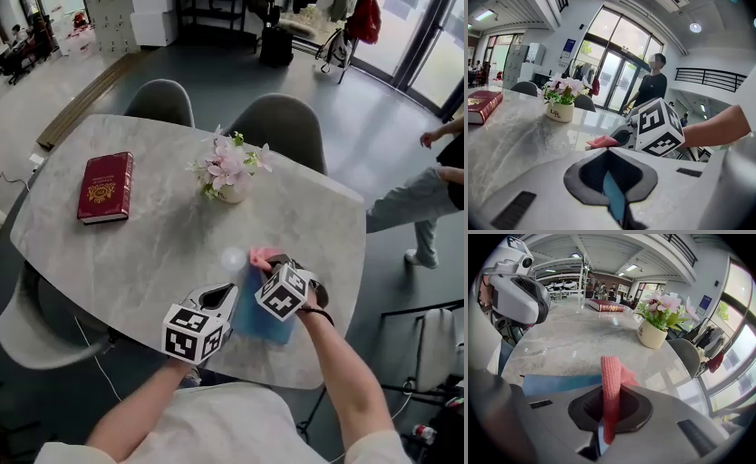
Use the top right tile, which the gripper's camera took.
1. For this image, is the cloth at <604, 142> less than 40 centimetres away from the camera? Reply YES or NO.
YES
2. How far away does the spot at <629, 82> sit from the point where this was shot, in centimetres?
328.9 centimetres
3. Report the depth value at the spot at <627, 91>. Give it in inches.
133.6 inches
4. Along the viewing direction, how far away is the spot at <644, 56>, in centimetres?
298.3 centimetres
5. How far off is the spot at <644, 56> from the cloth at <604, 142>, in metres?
4.259 metres
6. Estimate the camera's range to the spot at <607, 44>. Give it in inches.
93.8 inches
